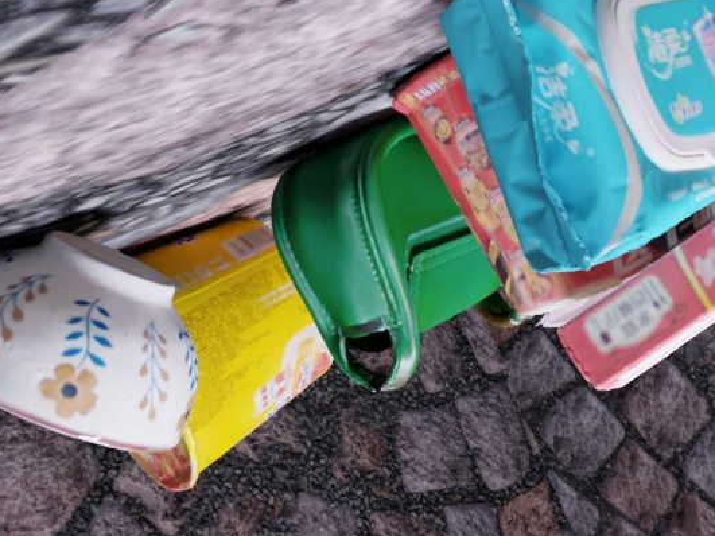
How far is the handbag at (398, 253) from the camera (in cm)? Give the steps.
Opposite edges: (293, 165), (407, 382)
Physical span ≈ 11.9 cm
Apparent span = √((407 − 293)² + (382 − 165)²) = 245 px
Focal length ≈ 1240 px
Depth = focal length × physical span / apparent span = 1240 × 11.9 / 245 = 60.2 cm
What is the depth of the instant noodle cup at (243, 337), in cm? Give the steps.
Opposite edges: (188, 235), (188, 489)
Physical span ≈ 14.6 cm
Apparent span = 489 − 235 = 254 px
Depth = focal length × physical span / apparent span = 1240 × 14.6 / 254 = 71.3 cm
